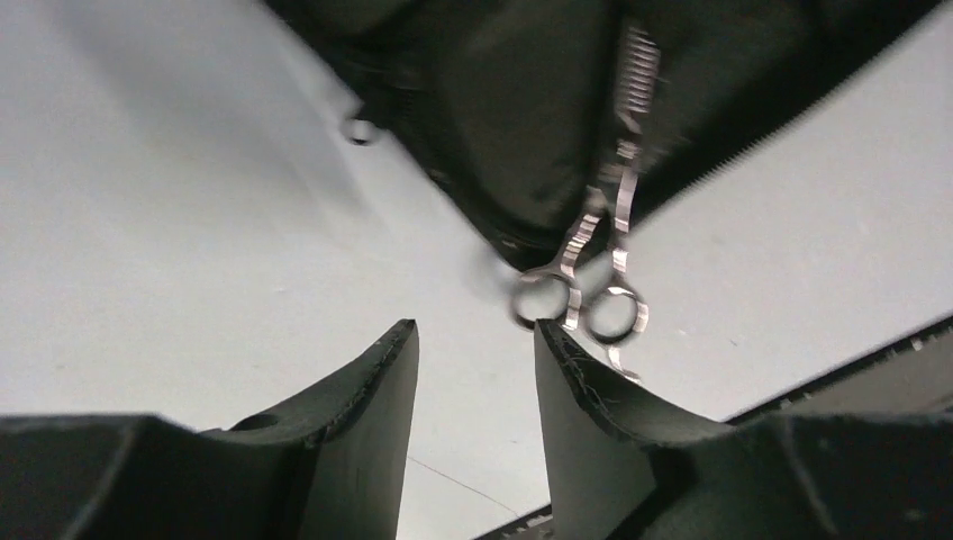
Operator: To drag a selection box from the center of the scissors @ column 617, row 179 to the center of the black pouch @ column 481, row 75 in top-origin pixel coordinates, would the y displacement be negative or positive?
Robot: negative
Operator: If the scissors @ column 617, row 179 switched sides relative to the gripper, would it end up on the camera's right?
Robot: no
